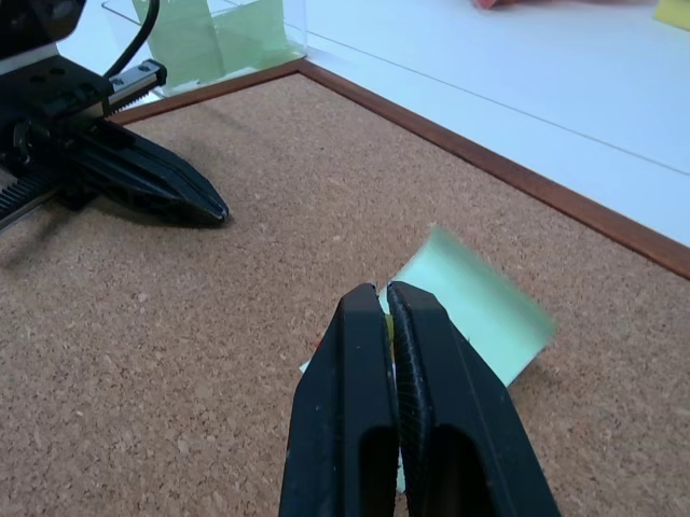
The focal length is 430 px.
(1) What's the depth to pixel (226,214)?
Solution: About 0.199m.
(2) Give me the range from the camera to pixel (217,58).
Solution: About 0.342m.
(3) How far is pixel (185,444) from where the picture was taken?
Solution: About 0.127m.
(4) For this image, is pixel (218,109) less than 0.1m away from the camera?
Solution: No.
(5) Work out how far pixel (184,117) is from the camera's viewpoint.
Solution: About 0.286m.
